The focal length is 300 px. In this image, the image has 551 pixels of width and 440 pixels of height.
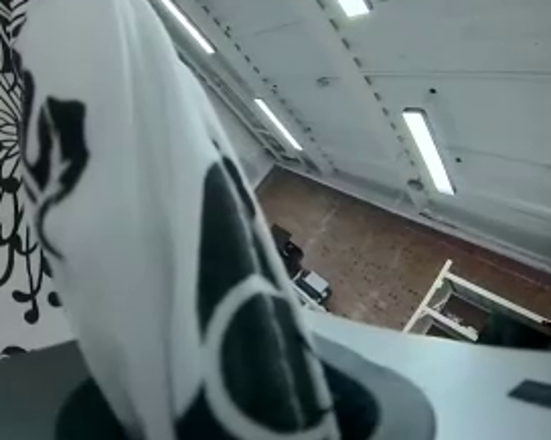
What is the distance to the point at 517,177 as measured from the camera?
264.0 centimetres

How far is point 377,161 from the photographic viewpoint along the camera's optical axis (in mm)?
4377

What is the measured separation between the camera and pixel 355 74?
278.0cm

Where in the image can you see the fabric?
[120,242]

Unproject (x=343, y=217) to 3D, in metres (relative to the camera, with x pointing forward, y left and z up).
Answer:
(5.134, -1.125, 0.016)

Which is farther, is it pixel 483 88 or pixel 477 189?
pixel 477 189

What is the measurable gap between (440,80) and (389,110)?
85.2 cm

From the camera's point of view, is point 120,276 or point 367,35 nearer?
point 120,276

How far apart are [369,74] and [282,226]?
3.45 meters

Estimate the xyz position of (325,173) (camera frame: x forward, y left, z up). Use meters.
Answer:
(5.736, -0.946, 0.857)

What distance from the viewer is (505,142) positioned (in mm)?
2380

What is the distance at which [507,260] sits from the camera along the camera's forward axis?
133.45 inches

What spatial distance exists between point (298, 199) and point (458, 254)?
293.9 cm

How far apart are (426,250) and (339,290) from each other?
4.362ft

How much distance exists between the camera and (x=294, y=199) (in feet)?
19.45

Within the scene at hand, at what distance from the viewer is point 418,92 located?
256.0cm

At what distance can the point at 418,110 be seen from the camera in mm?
2290

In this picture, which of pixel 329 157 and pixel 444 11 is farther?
pixel 329 157
